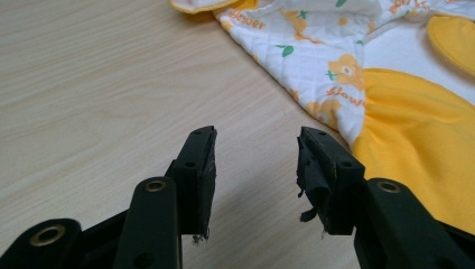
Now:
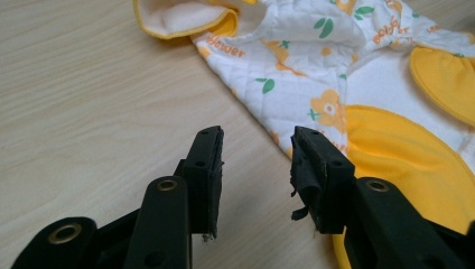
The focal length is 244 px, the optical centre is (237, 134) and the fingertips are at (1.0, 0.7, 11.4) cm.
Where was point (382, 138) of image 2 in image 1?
[400, 94]
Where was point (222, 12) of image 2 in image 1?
out of view
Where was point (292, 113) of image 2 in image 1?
[310, 73]
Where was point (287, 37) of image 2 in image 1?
[304, 7]
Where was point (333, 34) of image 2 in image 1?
[349, 2]
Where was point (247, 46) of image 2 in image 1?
[267, 18]
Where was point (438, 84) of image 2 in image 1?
[457, 48]
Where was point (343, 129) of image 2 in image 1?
[360, 87]
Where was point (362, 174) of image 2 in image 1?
[380, 125]
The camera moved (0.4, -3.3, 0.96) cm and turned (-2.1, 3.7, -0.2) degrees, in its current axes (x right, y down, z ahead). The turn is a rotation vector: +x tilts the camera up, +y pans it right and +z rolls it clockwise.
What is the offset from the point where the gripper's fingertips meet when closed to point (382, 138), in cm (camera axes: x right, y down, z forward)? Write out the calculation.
Match in image 1: (400, 94)
Lens distortion: small
Corrected for the turn = (400, 94) rotated by (2.1, -3.7, 0.2) degrees = (379, 87)
Disparity in y = 87 - 138 = -51 px
Pixels from centre = 87 - 134 = -47 px
Depth = (focal length * move down - pixels from centre * move ahead) / disparity = (244 * (-3.3) - (-47) * 0.96) / (-51) = (-805.2 - (-45.12)) / (-51) = -760.08 / (-51) = 14.9 cm
Right of the camera = (x - centre x) * depth / focal length = (382 - 237) * 14.9 / 244 = 8.9 cm
Down from the camera = (y - centre y) * depth / focal length = (138 - 134) * 14.9 / 244 = 0.2 cm
From the fingertips = (right, down, depth) - fingertips = (8.9, 0.2, 14.9) - (1.0, 0.7, 11.4) = (7.9, -0.5, 3.5) cm
Between the fingers? no
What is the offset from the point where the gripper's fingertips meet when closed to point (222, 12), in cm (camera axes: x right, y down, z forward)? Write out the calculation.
Match in image 1: out of view, so can't triangulate
Estimated depth: about 17.8 cm
Right of the camera = (x - centre x) * depth / focal length = (222 - 237) * 17.8 / 244 = -1.1 cm
Down from the camera = (y - centre y) * depth / focal length = (12 - 134) * 17.8 / 244 = -8.9 cm
From the fingertips = (right, down, depth) - fingertips = (-1.1, -8.9, 17.8) - (1.0, 0.7, 11.4) = (-2.1, -9.6, 6.4) cm
Between the fingers? no
